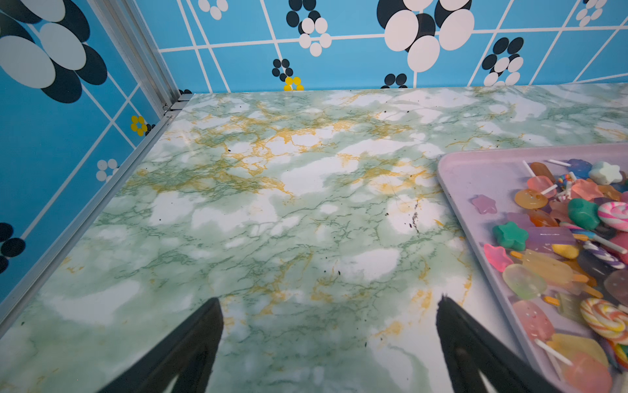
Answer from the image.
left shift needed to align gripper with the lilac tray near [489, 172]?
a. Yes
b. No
b. No
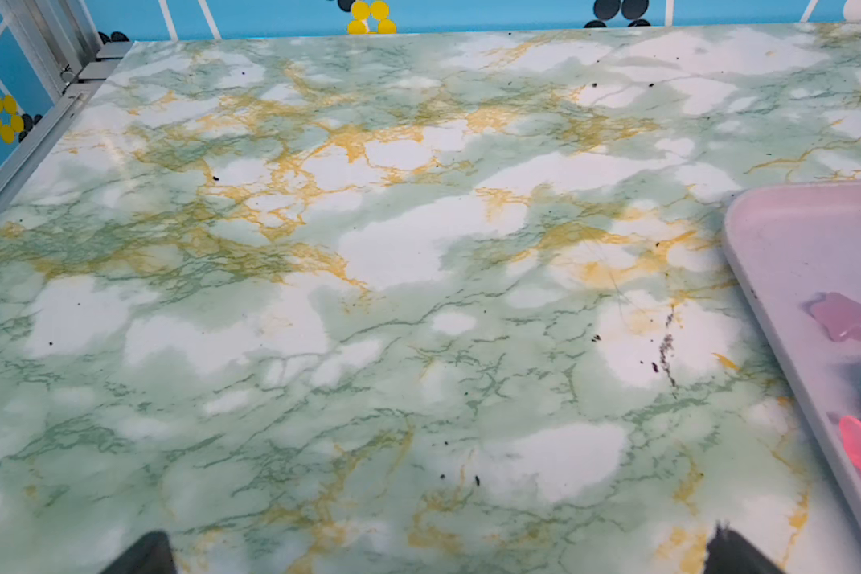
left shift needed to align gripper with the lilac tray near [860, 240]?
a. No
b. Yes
a. No
